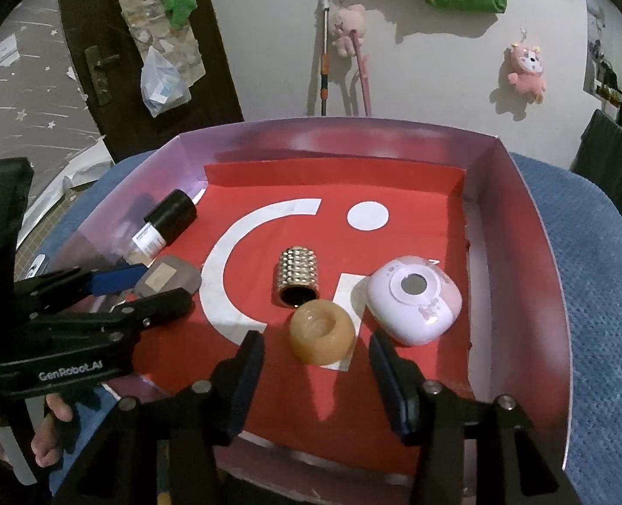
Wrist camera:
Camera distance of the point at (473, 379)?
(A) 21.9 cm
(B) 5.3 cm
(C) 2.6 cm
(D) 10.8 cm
D
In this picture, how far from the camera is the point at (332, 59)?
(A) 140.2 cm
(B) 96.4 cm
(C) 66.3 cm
B
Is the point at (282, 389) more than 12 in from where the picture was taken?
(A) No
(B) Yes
A
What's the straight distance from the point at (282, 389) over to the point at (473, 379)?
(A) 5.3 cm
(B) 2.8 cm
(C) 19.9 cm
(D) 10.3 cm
D
